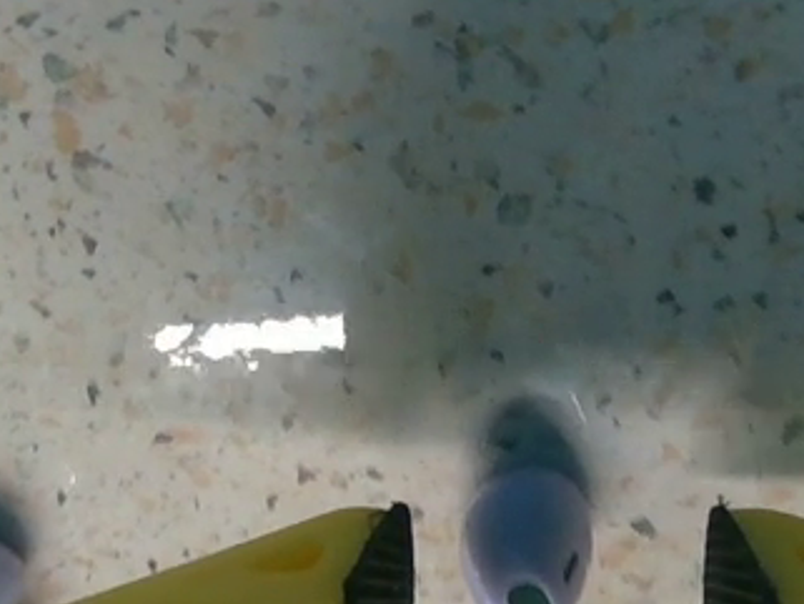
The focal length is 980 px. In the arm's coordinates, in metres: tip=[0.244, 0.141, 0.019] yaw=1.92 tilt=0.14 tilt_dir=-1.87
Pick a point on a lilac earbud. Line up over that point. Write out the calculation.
Lilac earbud: at (532, 545)
Where the gripper would land: (562, 520)
Offset right in the image ≈ -0.003 m
Offset up in the image ≈ -0.002 m
Image right, in the arm's axes = (cos(yaw), sin(yaw)) = (cos(1.92), sin(1.92)) = (-0.342, 0.940)
Image up, in the arm's axes = (-sin(yaw), cos(yaw)) = (-0.940, -0.342)
Move = offset right × image right + offset up × image up = -0.003 × (-0.342, 0.940) + (-0.002) × (-0.940, -0.342) = (0.003, -0.002) m
Target = tip + move = (0.244, 0.141) + (0.003, -0.002) = (0.247, 0.139) m
Length of the move = √(0.003² + (-0.002)²) = 0.004 m
Lined up before moving (within 0.02 m)? 0.004 < 0.02, so yes
